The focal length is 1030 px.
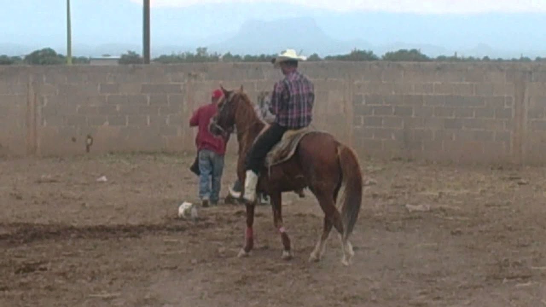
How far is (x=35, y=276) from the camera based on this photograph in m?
8.98

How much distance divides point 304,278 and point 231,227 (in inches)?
114

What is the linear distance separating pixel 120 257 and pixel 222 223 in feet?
7.52

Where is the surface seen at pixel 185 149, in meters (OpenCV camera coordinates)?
(-1.68, -0.07, 19.73)

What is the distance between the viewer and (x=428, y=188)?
1538 centimetres

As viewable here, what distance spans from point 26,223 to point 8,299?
3936 millimetres

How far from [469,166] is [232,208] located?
21.1 feet

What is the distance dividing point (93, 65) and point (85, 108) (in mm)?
875

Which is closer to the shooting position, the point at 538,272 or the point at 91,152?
the point at 538,272

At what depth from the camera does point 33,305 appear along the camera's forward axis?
796 cm

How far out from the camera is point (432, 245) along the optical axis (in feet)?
34.4

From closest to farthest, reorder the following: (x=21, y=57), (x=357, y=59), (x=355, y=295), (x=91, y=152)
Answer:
(x=355, y=295), (x=91, y=152), (x=357, y=59), (x=21, y=57)

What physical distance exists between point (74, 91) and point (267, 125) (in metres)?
10.6

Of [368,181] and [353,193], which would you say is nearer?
[353,193]

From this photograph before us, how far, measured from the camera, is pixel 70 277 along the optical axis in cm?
895

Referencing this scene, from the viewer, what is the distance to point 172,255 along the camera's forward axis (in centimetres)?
999

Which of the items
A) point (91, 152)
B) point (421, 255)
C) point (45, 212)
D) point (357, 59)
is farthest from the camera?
point (357, 59)

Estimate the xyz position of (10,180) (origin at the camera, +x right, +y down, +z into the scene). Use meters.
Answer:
(-4.25, 0.44, 16.61)

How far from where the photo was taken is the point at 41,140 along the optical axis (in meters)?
20.2

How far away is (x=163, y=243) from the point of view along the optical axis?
35.0ft

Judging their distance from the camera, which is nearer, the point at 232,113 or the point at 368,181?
the point at 232,113

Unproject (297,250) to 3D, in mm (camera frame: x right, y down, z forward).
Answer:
(246, 970, 10305)

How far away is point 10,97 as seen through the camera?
20.1 metres
